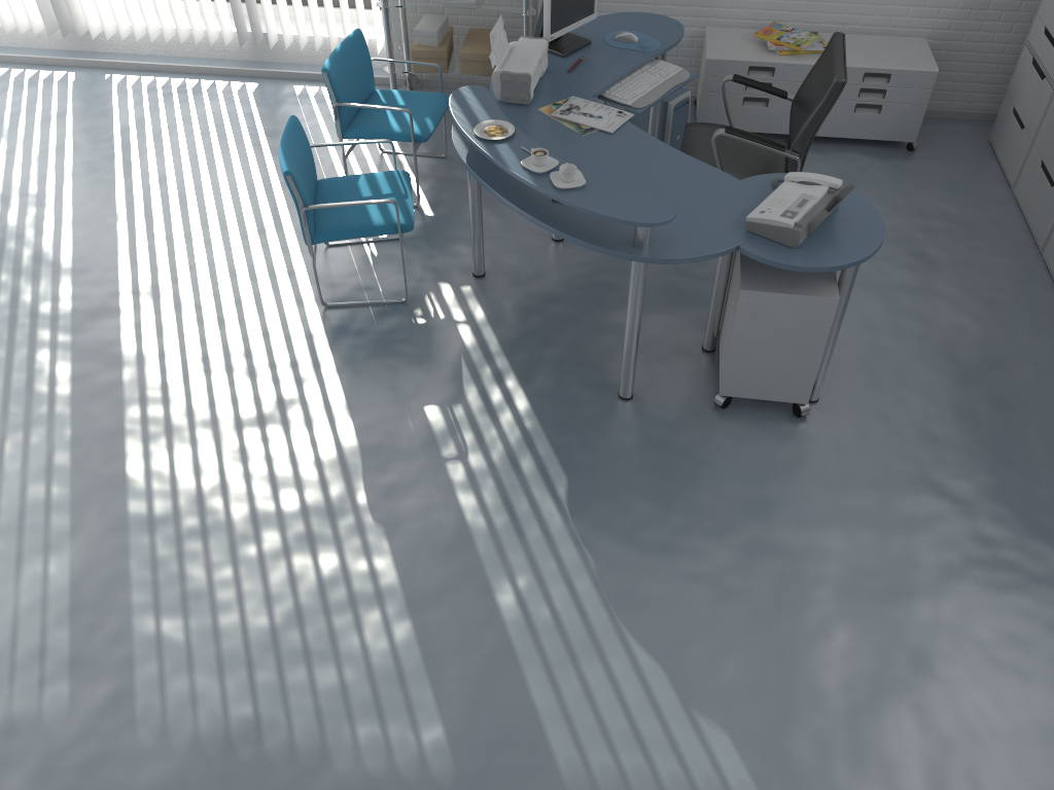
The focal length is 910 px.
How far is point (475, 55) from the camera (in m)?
5.264
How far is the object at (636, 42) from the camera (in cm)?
447.8
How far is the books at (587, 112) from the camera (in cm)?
393.4
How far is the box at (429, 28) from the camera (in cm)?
528.2
